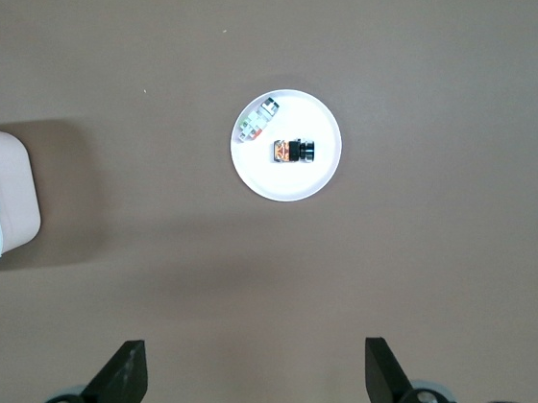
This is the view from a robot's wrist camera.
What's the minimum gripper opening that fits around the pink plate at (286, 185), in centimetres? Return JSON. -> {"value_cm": 18.5}
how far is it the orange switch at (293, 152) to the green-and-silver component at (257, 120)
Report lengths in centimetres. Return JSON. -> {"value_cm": 7.8}
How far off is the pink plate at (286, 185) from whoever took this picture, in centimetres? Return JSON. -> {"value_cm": 64.4}
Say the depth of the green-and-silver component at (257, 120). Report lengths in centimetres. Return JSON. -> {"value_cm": 59.8}
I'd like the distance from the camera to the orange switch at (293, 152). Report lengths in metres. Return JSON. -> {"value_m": 0.617}
